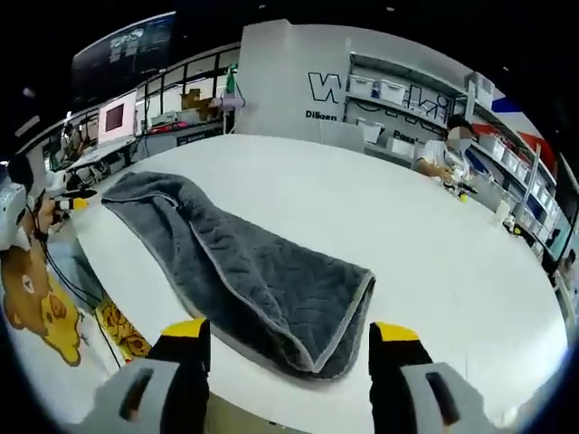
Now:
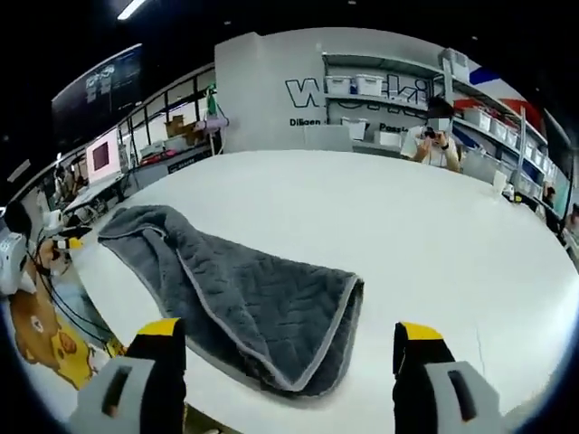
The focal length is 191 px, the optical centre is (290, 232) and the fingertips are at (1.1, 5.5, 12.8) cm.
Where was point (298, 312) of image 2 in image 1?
[316, 299]
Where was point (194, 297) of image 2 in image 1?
[210, 273]
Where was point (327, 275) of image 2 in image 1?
[345, 268]
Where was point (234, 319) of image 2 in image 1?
[259, 299]
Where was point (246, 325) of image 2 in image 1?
[270, 306]
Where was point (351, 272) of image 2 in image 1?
[366, 269]
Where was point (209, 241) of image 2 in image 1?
[228, 219]
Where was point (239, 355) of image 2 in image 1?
[266, 335]
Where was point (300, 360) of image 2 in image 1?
[317, 344]
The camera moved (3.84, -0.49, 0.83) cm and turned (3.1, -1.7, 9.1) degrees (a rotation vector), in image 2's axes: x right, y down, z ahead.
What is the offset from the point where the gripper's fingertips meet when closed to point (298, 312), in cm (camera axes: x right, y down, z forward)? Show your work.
In image 1: (316, 299)
Lens distortion: small
Corrected for the turn = (316, 299) rotated by (-3.1, 1.7, -9.1) degrees = (334, 306)
Disparity in x = 334 - 298 = 36 px
Pixels from centre = 334 - 290 = 44 px
Depth = (focal length × move right - pixels from centre × move ahead) / disparity = (191 × 3.84 - 44 × 0.83) / 36 = (733.44 - 36.52) / 36 = 696.92 / 36 = 19.4 cm
Right of the camera ≈ 0.8 cm
Down from the camera ≈ 8.6 cm
From the fingertips = (right, down, depth) - fingertips = (0.8, 8.6, 19.4) - (1.1, 5.5, 12.8) = (-0.3, 3.1, 6.6) cm
Is that point where the fingertips would close? no
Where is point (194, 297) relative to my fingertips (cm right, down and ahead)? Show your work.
In image 1: (210, 273)
Lens distortion: too large to triangulate
Depth by eye ≈ 21.0 cm
Right of the camera ≈ -12.3 cm
Down from the camera ≈ 8.3 cm
From the fingertips = (right, down, depth) - fingertips = (-12.3, 8.3, 21.0) - (1.1, 5.5, 12.8) = (-13.4, 2.8, 8.2) cm
Is that point where the fingertips would close? no
